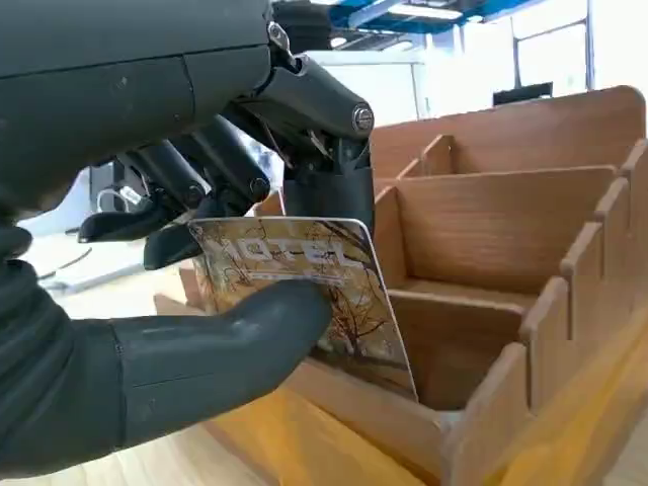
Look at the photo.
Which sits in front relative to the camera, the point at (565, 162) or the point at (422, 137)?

the point at (565, 162)

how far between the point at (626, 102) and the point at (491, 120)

2 inches

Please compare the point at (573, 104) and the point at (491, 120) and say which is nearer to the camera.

the point at (573, 104)

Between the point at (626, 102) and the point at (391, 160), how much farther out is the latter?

5 inches

